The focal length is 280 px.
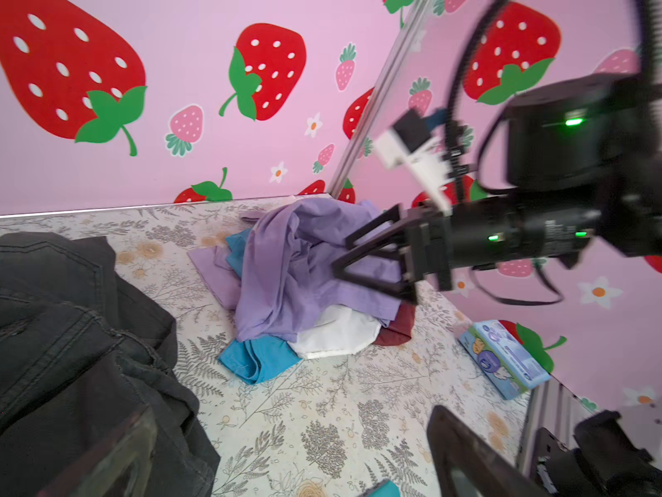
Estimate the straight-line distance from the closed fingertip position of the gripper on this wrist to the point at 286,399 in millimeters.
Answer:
309

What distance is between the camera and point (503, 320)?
2.478 feet

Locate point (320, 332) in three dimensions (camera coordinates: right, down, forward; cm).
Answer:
(-2.1, 12.7, 44.4)

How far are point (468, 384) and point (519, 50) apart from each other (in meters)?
0.645

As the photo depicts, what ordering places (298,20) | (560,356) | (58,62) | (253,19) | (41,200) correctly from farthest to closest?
1. (560,356)
2. (298,20)
3. (253,19)
4. (41,200)
5. (58,62)

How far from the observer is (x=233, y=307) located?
0.425 metres

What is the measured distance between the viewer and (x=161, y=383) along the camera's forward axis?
230 millimetres

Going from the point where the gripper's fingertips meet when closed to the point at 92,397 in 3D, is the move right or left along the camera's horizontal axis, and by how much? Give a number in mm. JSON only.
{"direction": "left", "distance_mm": 164}

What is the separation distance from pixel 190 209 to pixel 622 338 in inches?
36.23

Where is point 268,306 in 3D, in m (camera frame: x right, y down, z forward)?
(-0.096, 0.082, 0.403)

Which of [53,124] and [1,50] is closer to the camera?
[1,50]

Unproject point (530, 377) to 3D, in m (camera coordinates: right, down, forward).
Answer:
(0.364, 0.225, 0.562)

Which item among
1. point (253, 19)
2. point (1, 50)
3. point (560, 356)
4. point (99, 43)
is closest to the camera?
point (1, 50)

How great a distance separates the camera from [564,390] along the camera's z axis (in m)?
0.695

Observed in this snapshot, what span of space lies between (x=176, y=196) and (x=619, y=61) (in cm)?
84.9

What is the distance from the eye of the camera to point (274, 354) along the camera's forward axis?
15.28 inches

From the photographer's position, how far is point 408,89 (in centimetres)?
79.6

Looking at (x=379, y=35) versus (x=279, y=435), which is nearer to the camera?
(x=279, y=435)

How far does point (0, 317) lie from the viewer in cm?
19.5

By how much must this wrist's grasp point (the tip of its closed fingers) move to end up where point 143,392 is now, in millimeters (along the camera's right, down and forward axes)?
(-128, 47, 97)

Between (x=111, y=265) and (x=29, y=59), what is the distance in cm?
24.5

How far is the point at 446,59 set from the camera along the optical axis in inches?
28.81

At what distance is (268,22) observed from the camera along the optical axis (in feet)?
1.623

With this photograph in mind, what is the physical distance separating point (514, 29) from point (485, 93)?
11.1cm

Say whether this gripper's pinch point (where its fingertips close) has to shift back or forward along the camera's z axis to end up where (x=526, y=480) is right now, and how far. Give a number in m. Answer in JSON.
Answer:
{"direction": "back", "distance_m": 0.022}

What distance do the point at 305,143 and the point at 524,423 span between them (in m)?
0.734

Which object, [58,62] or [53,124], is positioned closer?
[58,62]
